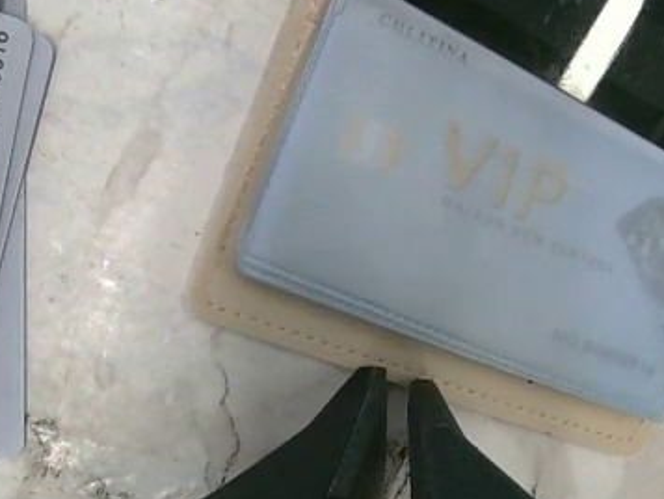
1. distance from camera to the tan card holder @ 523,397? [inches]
6.0 in
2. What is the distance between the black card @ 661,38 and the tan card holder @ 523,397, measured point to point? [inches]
3.0 in
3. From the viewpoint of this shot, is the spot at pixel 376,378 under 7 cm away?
No
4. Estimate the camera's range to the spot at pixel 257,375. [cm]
14.8 cm
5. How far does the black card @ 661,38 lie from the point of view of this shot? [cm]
13.5 cm
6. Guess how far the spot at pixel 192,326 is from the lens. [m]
0.145 m
